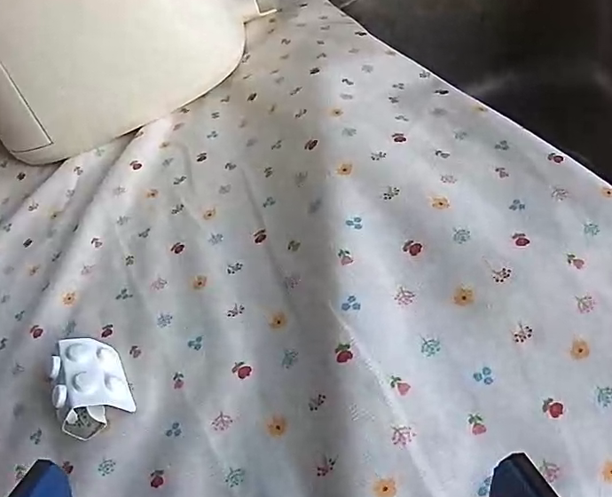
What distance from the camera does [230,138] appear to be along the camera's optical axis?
0.334 m

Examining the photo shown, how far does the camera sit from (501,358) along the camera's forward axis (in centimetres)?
18.9

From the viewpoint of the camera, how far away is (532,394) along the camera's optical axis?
0.178 metres

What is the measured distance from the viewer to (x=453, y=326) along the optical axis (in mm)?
201

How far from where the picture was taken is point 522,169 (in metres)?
0.244

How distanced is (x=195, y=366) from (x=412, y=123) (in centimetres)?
16.8

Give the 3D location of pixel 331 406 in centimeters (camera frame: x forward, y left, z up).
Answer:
(19.1, -0.9, -5.7)

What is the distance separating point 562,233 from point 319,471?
0.139 meters

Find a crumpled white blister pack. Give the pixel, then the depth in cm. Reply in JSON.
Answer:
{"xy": [91, 386], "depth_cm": 20.6}

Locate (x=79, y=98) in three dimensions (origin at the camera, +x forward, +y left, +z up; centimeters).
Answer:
(32.9, 14.7, 10.2)

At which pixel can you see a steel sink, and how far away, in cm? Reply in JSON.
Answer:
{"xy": [588, 60], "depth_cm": 49.3}

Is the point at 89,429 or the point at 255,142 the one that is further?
the point at 255,142

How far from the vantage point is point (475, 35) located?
0.507 metres

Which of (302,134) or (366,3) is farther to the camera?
(366,3)

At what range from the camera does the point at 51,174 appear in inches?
14.15

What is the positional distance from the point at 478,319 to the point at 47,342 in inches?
8.23

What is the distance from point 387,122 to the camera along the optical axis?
0.286 metres

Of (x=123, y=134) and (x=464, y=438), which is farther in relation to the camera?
(x=123, y=134)

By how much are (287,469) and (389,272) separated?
0.292 feet
